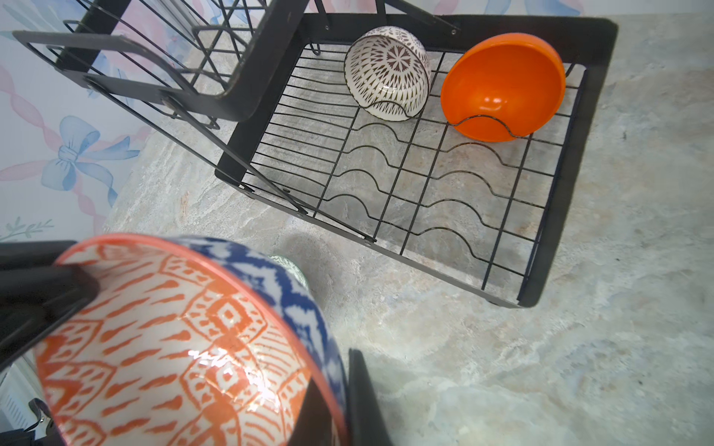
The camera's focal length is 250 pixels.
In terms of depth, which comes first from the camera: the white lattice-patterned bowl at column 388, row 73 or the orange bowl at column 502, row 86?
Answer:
The orange bowl
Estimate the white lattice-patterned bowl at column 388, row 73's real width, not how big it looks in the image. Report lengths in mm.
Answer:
111 millimeters
